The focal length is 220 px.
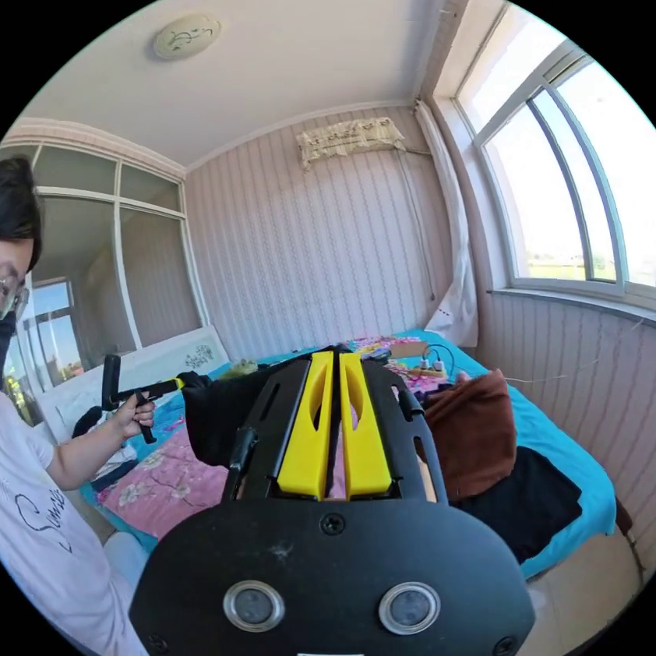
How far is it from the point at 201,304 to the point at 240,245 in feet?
3.193

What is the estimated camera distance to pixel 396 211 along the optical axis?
2.273 metres

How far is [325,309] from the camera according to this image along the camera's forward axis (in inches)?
103.39

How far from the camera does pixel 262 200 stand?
7.962ft

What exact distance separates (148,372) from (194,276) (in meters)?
1.526

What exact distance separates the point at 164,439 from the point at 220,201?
9.185 feet

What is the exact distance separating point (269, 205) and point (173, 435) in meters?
2.572

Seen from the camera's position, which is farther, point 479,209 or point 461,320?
point 461,320

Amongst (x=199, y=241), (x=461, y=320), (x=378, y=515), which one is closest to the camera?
(x=378, y=515)

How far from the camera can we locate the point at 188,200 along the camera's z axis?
2.521 m

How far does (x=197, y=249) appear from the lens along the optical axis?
266.3cm

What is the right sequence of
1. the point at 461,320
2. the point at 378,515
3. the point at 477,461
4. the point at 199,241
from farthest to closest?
the point at 199,241 → the point at 461,320 → the point at 477,461 → the point at 378,515

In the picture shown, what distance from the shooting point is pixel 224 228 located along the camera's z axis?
2.560 m

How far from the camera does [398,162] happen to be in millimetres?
2125

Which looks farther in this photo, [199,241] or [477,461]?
[199,241]

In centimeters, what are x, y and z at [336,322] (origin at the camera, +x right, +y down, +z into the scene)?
(9.8, -7.1, 264.1)

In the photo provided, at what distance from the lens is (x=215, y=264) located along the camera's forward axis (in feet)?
8.784

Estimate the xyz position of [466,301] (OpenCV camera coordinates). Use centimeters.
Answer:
(150.3, -31.8, 211.9)

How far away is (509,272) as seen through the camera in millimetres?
1750

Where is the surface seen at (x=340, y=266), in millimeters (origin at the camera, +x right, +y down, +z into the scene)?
(137, -716, 2494)

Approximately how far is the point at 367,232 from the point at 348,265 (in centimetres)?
43.6

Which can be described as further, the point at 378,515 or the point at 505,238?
the point at 505,238

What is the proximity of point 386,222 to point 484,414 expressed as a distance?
2.329 meters
